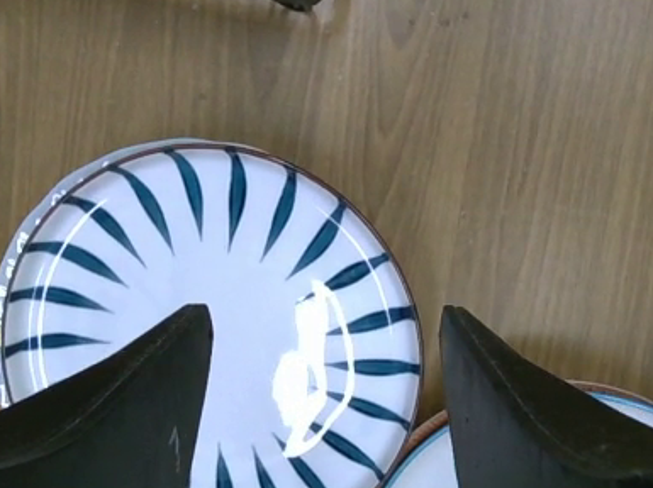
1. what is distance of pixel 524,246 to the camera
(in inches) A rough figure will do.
approximately 14 in
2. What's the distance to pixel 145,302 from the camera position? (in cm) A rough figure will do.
approximately 33 cm
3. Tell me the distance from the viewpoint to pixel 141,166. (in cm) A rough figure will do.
approximately 31 cm
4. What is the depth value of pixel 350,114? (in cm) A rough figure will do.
approximately 34 cm
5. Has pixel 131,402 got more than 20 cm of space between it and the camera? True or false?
false
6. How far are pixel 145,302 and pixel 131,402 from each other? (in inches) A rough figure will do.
approximately 9 in
